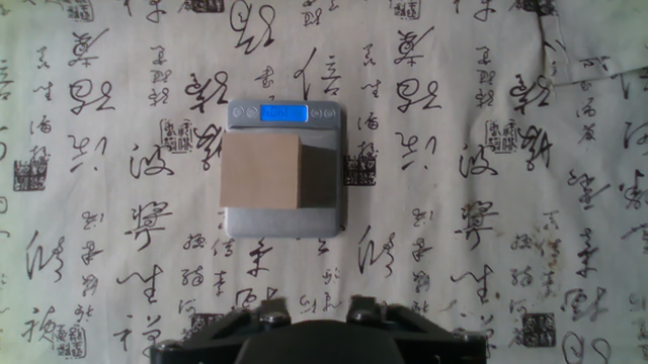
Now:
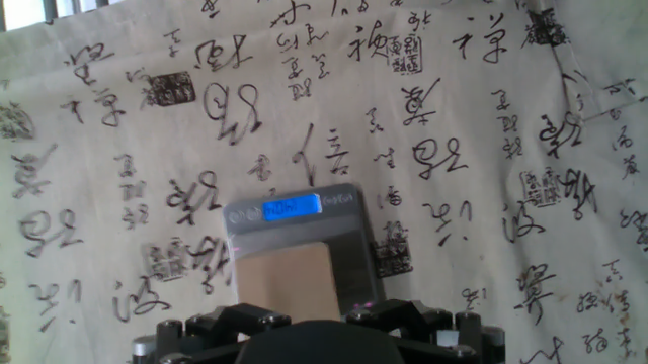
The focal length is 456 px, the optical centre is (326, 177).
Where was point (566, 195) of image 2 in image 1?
[522, 147]
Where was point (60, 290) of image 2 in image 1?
[90, 143]
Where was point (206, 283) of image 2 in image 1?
[205, 161]
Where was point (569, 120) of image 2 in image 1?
[541, 83]
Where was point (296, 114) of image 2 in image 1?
[303, 38]
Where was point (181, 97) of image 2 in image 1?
[212, 7]
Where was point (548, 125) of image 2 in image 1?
[519, 83]
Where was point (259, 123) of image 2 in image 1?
[272, 40]
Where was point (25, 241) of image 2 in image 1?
[71, 100]
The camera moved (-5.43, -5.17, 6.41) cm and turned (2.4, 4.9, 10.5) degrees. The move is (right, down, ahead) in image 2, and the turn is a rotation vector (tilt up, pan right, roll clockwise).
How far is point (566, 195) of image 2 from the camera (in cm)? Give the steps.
Match in image 1: (522, 147)
Lens distortion: small
Without the rotation = (522, 147) rotated by (-2.4, -4.9, -10.5) degrees = (470, 136)
Shift in x = 470 - 566 = -96 px
Pixels from centre = 470 - 326 = 144 px
Depth = (focal length * move right - pixels from centre * move ahead) / shift = (456 * (-5.43) - 144 * 6.41) / (-96) = (-2476.08 - 923.04) / (-96) = -3399.12 / (-96) = 35.4 cm
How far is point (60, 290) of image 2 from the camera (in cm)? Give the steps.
Match in image 1: (90, 143)
Lens distortion: small
Without the rotation = (90, 143) rotated by (-2.4, -4.9, -10.5) degrees = (38, 210)
Shift in y = 210 - 290 = -80 px
Pixels from centre = 210 - 177 = 33 px
Depth = (focal length * move down - pixels from centre * move ahead) / shift = (456 * (-5.17) - 33 * 6.41) / (-80) = (-2357.52 - 211.53) / (-80) = -2569.05 / (-80) = 32.1 cm
